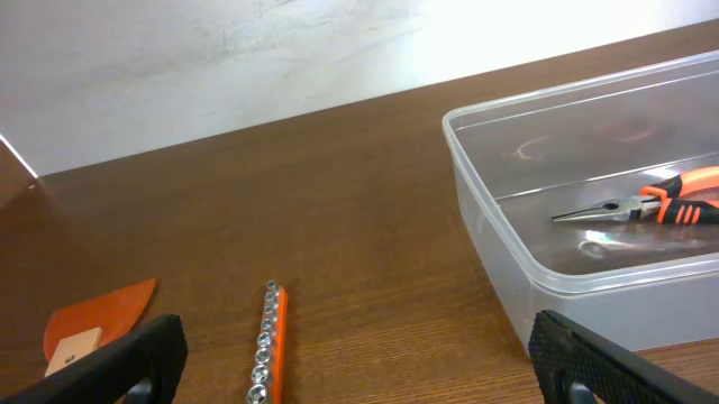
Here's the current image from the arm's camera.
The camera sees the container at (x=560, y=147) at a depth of 31.9 cm.
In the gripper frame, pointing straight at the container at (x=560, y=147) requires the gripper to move down.
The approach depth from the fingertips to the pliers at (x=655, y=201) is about 19.4 cm.
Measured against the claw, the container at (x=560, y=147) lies right.
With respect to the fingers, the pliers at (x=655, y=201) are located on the right.
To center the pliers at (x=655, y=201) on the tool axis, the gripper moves 23.9 cm to the right and 5.6 cm down.
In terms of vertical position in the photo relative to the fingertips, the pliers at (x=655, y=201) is further up.
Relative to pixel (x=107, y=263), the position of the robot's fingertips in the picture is lower.
